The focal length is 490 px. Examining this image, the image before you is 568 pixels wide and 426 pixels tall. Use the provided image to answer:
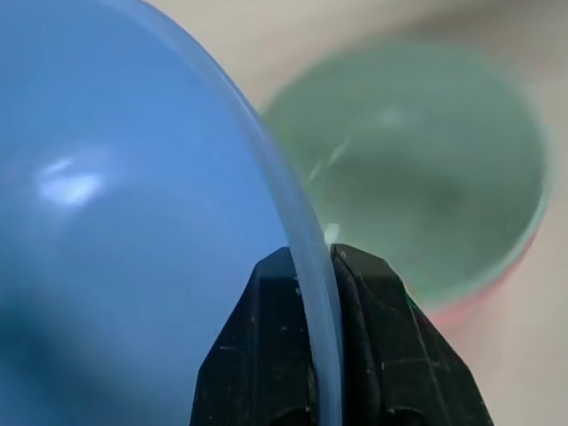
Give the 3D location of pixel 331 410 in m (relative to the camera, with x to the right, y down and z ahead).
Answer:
(0.006, 0.026, 0.063)

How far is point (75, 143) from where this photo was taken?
0.13 metres

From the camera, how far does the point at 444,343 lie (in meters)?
0.07

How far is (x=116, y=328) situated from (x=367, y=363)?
0.09 meters

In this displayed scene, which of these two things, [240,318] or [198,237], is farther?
[198,237]

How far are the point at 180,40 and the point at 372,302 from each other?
49 mm

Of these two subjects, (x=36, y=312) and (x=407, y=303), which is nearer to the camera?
(x=407, y=303)

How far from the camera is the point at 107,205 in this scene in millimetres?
130

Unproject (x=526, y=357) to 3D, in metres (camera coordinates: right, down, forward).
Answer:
(0.106, 0.063, 0.215)

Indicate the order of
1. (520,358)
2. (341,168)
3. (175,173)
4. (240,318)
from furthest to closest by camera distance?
(341,168) → (520,358) → (175,173) → (240,318)

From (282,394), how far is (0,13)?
0.09 meters

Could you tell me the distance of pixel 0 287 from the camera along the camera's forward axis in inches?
5.58

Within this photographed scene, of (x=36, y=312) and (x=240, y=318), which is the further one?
(x=36, y=312)

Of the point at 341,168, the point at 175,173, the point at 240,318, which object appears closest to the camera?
the point at 240,318

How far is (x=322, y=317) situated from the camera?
66 mm

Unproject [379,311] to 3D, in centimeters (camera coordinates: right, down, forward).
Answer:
(1.3, 1.4, 7.0)

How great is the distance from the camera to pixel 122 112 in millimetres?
118

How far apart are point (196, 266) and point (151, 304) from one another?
0.02 meters

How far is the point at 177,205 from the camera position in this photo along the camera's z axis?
0.392 feet

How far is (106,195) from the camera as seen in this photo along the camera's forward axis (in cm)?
13.0

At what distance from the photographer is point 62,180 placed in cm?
13.6

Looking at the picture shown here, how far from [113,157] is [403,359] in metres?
0.09

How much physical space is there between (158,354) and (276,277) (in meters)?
0.06
